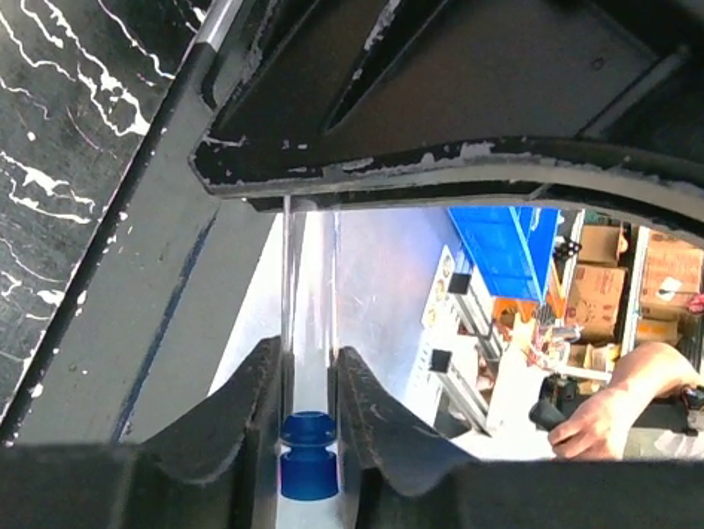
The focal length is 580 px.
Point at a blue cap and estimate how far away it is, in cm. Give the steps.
Pixel: (308, 465)
Opposite edges: (308, 412), (308, 499)
Size in the image = 499 - 412 = 87 px
Physical size ≈ 1.8 cm
Distance = focal length × physical size / size in the image = 580 × 1.8 / 87 = 12.0 cm
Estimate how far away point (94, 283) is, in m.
0.303
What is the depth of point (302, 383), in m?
0.124
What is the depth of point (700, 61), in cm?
7.2
